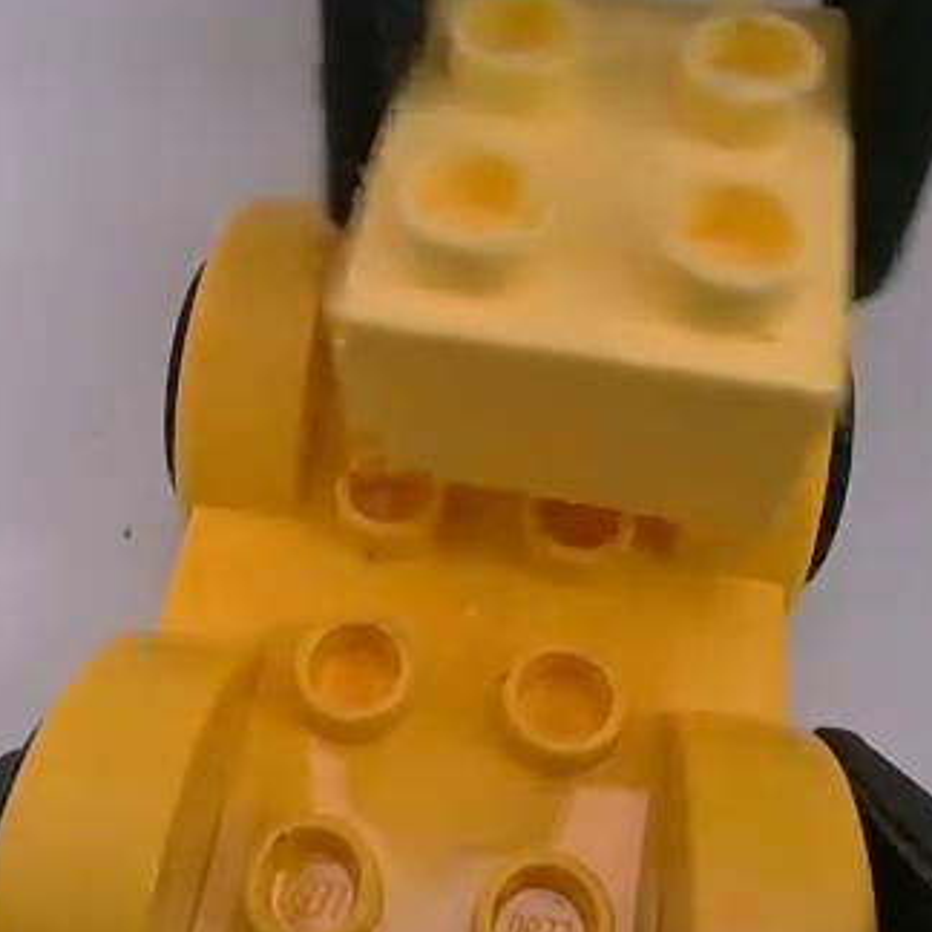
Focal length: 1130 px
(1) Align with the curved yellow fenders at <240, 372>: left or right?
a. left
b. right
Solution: a
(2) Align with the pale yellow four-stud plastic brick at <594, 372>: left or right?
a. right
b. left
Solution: a
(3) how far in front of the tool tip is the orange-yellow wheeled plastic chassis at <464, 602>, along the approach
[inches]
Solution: 0.2 in
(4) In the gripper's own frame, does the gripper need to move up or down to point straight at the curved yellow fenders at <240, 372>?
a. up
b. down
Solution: a
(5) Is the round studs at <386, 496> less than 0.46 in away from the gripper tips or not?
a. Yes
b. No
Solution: b
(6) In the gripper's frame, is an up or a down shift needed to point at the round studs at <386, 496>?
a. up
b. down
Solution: a
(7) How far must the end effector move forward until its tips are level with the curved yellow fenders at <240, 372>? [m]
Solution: 0.017 m
